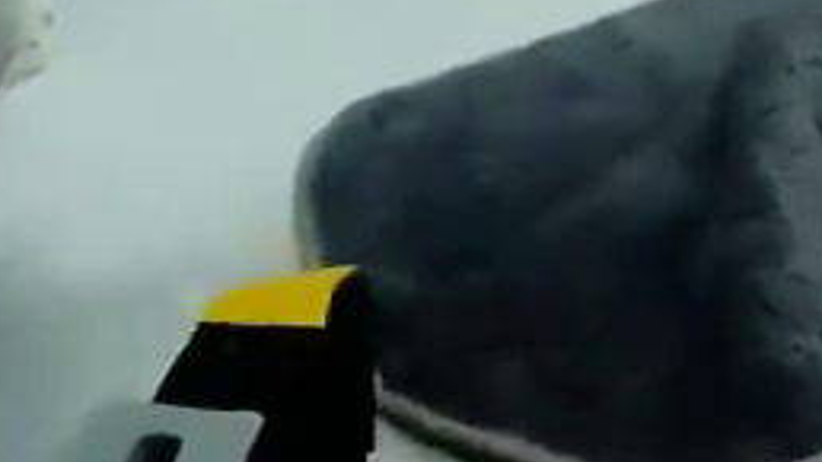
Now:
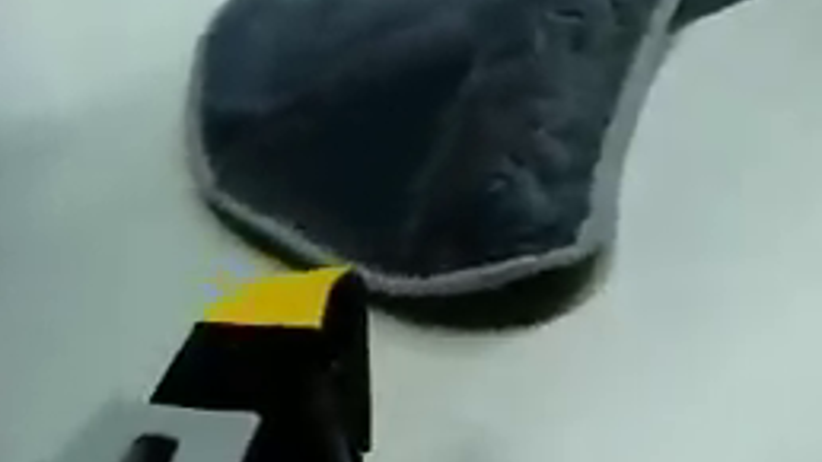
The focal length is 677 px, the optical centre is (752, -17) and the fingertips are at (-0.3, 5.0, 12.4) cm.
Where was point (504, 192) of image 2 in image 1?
[806, 365]
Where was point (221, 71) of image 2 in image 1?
[339, 231]
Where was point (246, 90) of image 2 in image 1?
[380, 257]
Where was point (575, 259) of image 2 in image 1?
out of view
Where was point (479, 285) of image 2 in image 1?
out of view
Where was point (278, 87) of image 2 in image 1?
[421, 249]
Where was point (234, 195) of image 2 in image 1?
[414, 397]
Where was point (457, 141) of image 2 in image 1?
[721, 312]
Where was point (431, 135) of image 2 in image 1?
[681, 308]
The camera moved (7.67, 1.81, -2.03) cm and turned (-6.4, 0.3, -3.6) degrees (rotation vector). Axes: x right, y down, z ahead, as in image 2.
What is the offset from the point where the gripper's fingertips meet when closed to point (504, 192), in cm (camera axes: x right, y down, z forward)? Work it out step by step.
Same point in image 1: (806, 365)
Lens distortion: too large to triangulate
Estimated depth ~ 17.7 cm
Right of the camera ~ -7.1 cm
Down from the camera ~ 5.9 cm
From the fingertips = (right, down, depth) - fingertips = (-7.1, 5.9, 17.7) - (-0.3, 5.0, 12.4) = (-6.8, 0.9, 5.3) cm
Between the fingers? no
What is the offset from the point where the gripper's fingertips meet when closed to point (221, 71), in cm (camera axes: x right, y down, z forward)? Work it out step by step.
Same point in image 1: (339, 231)
Lens distortion: too large to triangulate
Estimated depth ~ 22.6 cm
Right of the camera ~ -23.2 cm
Down from the camera ~ 3.8 cm
From the fingertips = (right, down, depth) - fingertips = (-23.2, 3.8, 22.6) - (-0.3, 5.0, 12.4) = (-22.9, -1.2, 10.2) cm
Between the fingers? no
